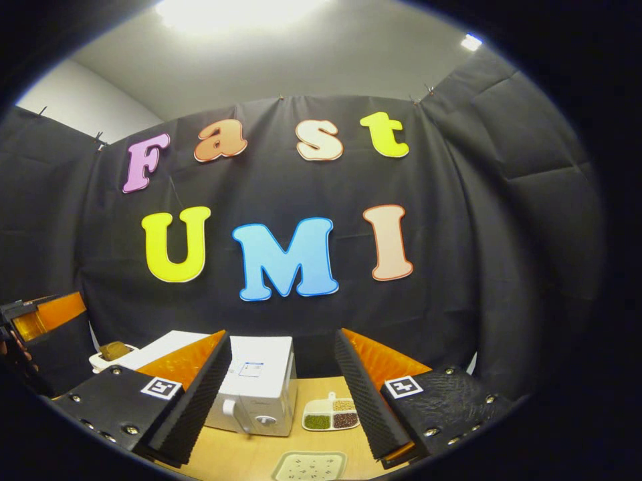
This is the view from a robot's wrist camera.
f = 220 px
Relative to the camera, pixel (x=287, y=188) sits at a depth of 28.0 inches.
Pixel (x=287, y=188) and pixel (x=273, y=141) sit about 9.4 inches from each other.
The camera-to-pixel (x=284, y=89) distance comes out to 57.8 inches.
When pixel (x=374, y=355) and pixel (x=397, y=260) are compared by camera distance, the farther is pixel (x=397, y=260).
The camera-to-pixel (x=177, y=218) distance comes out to 25.8 inches.
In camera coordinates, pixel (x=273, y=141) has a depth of 28.5 inches.
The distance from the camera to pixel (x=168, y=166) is 26.2 inches.
